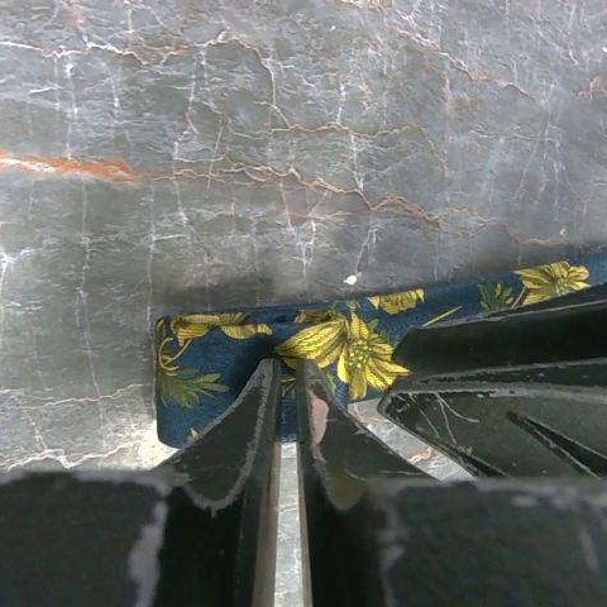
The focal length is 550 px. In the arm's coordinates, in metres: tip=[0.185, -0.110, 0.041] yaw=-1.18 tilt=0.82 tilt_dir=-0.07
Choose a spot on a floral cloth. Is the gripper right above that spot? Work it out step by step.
Floral cloth: pixel (347, 331)
Where the gripper would land: (242, 346)
Gap right in the picture ≈ 0.028 m
Gap up in the picture ≈ 0.005 m
Picture right, in the arm's axes = (cos(yaw), sin(yaw)) = (cos(-1.18), sin(-1.18)) = (0.381, -0.925)
Picture up, in the arm's axes = (-sin(yaw), cos(yaw)) = (0.925, 0.381)
Move = gap right × picture right + gap up × picture up = 0.028 × (0.381, -0.925) + 0.005 × (0.925, 0.381) = (0.015, -0.024) m
New position = tip + move = (0.185, -0.110) + (0.015, -0.024) = (0.200, -0.134) m
Distance to move = √(0.015² + (-0.024)²) = 0.028 m
Lined up (within 0.02 m)? 0.028 ≥ 0.02, so no
